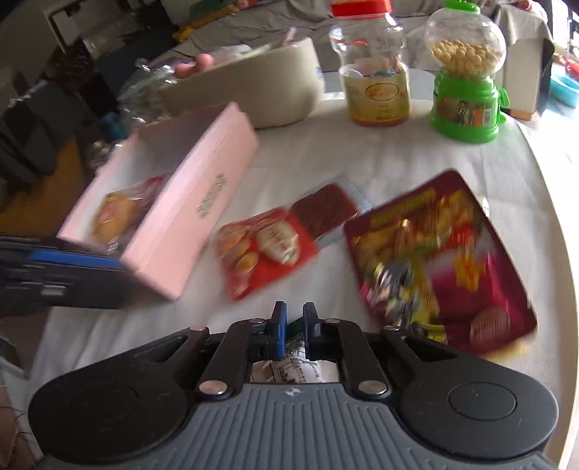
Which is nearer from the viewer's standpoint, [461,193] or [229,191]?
[461,193]

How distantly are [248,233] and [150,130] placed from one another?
0.817ft

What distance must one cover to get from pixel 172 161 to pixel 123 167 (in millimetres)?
76

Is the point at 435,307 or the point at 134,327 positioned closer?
the point at 435,307

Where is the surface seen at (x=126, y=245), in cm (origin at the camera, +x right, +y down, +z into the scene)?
(-19.6, 0.0, 27.2)

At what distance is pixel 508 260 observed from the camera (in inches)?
4.33

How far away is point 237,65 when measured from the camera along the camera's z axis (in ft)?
0.85

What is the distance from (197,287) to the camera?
218 millimetres

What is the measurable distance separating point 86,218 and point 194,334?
320 millimetres

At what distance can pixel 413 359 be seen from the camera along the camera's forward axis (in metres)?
0.07

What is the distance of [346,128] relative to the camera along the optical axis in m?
0.29

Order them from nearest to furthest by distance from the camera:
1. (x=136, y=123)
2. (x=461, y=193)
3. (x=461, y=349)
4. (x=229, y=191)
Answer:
1. (x=461, y=349)
2. (x=461, y=193)
3. (x=229, y=191)
4. (x=136, y=123)

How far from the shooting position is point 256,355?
87 mm

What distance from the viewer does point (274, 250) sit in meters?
0.20

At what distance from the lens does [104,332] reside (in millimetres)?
218

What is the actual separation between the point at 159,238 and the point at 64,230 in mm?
195

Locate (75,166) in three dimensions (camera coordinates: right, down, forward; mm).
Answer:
(-1365, -499, 1219)

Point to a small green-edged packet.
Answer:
(290, 369)
